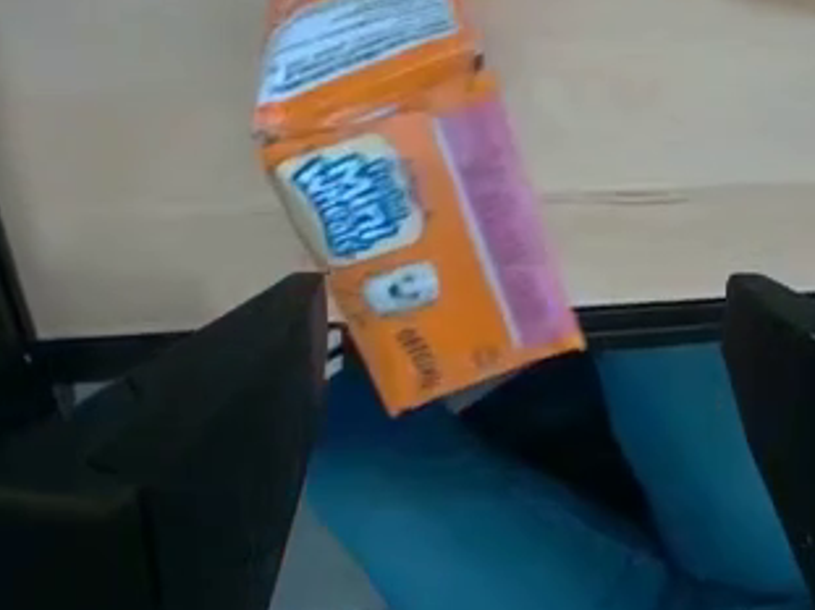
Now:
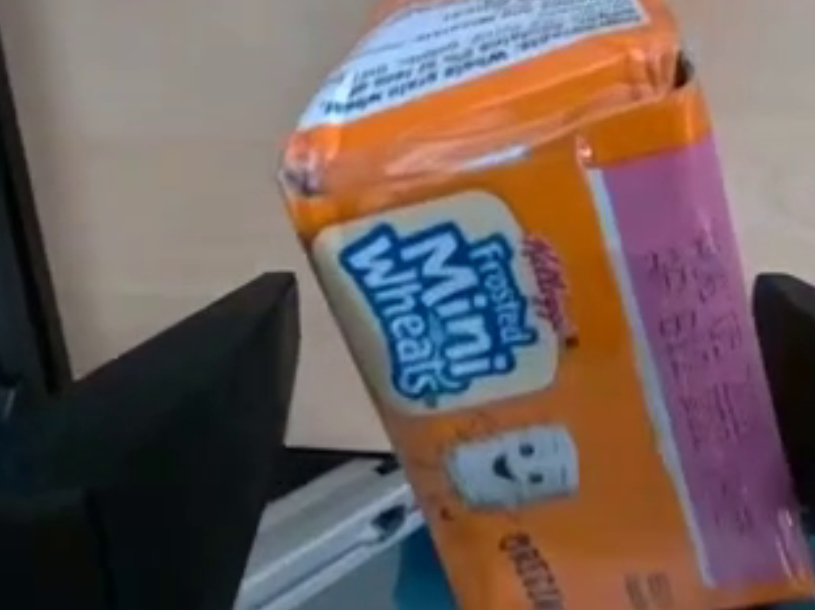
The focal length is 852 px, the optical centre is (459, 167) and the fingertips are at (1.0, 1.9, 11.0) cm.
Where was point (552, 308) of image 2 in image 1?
[417, 196]
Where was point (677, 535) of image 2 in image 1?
[499, 321]
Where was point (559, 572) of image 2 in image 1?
[433, 350]
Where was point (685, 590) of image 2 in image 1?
[506, 353]
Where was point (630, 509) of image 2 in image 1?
[470, 308]
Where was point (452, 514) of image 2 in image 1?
[366, 323]
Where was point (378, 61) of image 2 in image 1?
[297, 55]
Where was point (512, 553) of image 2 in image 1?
[404, 341]
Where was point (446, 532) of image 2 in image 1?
[363, 334]
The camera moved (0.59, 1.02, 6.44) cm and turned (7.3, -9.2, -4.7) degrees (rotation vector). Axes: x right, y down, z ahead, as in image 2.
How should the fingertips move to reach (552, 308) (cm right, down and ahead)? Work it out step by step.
In image 1: (417, 196)
Lens distortion: small
Without the rotation = (417, 196) rotated by (-7.3, 9.2, 4.7) degrees = (548, 308)
Parallax in x = 548 - 552 = -4 px, too small to triangulate
Depth by eye ≈ 8.3 cm
Right of the camera = (x - centre x) * depth / focal length = (552 - 459) * 8.3 / 852 = 0.9 cm
Down from the camera = (y - centre y) * depth / focal length = (308 - 167) * 8.3 / 852 = 1.4 cm
From the fingertips = (right, down, depth) - fingertips = (0.9, 1.4, 8.3) - (1.0, 1.9, 11.0) = (-0.1, -0.5, -2.7) cm
Between the fingers? maybe
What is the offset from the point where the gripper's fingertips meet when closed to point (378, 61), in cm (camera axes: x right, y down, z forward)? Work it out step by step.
In image 1: (297, 55)
Lens distortion: small
Without the rotation = (297, 55) rotated by (-7.3, 9.2, 4.7) degrees = (442, 158)
Parallax in y = 158 - 61 = 97 px
Pixels from centre = 158 - 167 = -9 px
Depth = (focal length * move down - pixels from centre * move ahead) / parallax = (852 * 1.02 - (-9) * 6.44) / 97 = (869.04 - (-57.96)) / 97 = 927 / 97 = 9.6 cm
Right of the camera = (x - centre x) * depth / focal length = (378 - 459) * 9.6 / 852 = -0.9 cm
Down from the camera = (y - centre y) * depth / focal length = (61 - 167) * 9.6 / 852 = -1.2 cm
From the fingertips = (right, down, depth) - fingertips = (-0.9, -1.2, 9.6) - (1.0, 1.9, 11.0) = (-1.9, -3.1, -1.4) cm
Between the fingers? no
